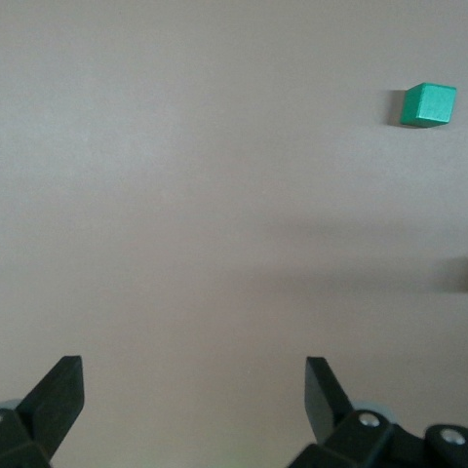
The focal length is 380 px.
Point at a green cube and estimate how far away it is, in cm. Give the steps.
Pixel: (428, 101)
Edge pixels: (424, 126), (432, 84)
Size in pixels = √((432 - 424)² + (126 - 84)²) = 43 px
True size ≈ 5.8 cm
Depth = focal length × true size / size in pixels = 380 × 5.8 / 43 = 51.3 cm
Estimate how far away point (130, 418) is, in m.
0.65
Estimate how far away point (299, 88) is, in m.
0.57
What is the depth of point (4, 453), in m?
0.09
